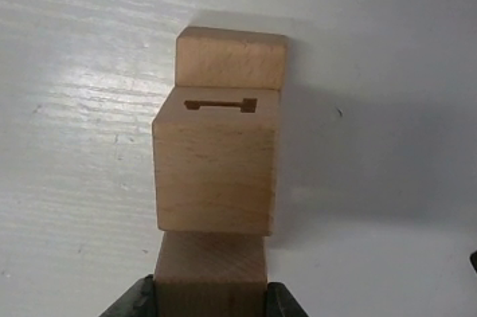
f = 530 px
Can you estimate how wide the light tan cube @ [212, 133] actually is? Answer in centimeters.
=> 2.9 centimeters wide.
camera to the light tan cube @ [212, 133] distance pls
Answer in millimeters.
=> Depth: 123 millimeters.
